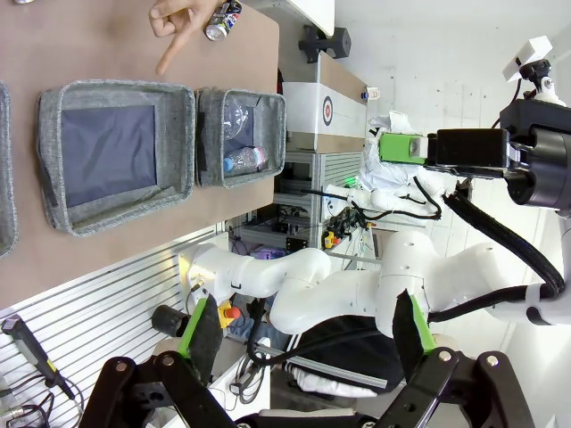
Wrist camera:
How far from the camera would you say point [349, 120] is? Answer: approx. 224 centimeters
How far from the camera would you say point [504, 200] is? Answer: approx. 279 centimeters
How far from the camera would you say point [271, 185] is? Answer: approx. 105 centimeters
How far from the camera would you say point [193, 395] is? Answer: approx. 9 centimeters
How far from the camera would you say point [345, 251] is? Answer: approx. 233 centimeters
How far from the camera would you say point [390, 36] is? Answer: approx. 296 centimeters
